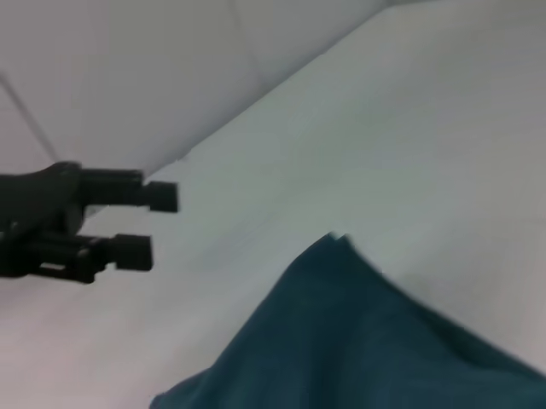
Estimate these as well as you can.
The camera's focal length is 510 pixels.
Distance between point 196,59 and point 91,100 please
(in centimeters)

18.9 cm.

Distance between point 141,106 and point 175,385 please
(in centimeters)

51.0 cm.

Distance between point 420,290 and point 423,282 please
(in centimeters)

0.9 cm.

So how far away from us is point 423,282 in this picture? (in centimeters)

40.6 cm.

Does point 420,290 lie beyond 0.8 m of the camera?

No.

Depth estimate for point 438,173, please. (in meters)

0.527 m.

